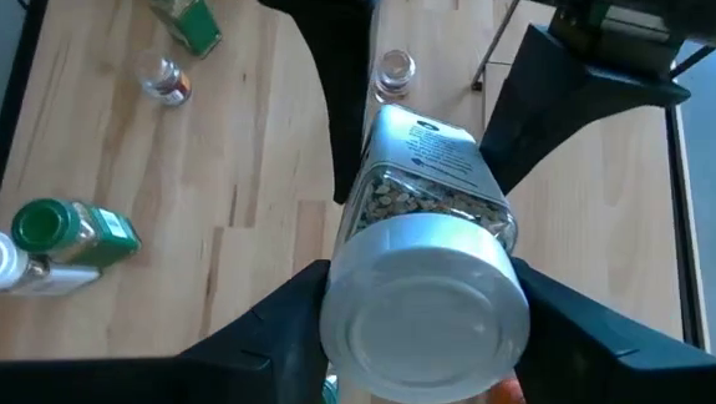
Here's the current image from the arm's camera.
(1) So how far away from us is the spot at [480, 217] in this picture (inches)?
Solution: I'd say 4.0 inches.
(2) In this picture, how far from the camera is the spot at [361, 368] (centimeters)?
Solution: 8.8 centimeters.
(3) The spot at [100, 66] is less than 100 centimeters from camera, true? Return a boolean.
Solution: True
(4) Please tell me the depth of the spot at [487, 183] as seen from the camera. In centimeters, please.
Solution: Maybe 11.6 centimeters.
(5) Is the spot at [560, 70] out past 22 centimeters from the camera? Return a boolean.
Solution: False
